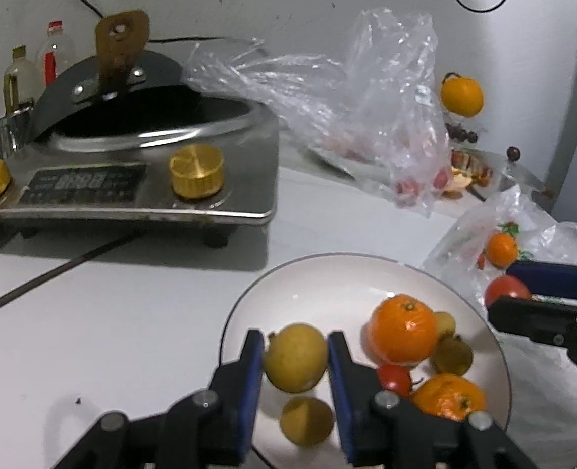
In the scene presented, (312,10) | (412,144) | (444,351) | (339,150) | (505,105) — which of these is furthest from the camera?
(505,105)

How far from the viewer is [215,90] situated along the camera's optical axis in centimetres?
37.5

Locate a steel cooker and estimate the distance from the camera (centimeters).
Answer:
(133, 179), 21.7 centimeters

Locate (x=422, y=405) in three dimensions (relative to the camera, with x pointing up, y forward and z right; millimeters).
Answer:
(-80, 122, 64)

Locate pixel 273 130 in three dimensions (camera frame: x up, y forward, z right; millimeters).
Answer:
(116, 331, -16)

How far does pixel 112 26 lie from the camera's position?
0.119 m

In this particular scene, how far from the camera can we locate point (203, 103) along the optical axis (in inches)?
13.59

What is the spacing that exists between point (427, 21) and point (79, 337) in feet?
1.760

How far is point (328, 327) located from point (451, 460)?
0.143 metres

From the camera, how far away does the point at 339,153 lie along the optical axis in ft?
1.342

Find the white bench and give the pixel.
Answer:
(92, 331)

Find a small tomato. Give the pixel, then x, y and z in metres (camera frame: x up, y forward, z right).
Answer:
[392,378], at (-0.073, 0.140, 0.054)

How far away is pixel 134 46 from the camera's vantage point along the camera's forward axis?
0.138 meters

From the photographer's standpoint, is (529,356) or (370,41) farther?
(370,41)

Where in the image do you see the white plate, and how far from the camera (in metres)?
[320,285], 0.215 metres

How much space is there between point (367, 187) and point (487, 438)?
38.3 centimetres

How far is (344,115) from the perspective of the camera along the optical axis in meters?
0.398

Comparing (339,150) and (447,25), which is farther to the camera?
(447,25)

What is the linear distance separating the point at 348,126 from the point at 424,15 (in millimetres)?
220

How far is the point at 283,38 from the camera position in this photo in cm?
54.3

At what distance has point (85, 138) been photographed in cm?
24.5
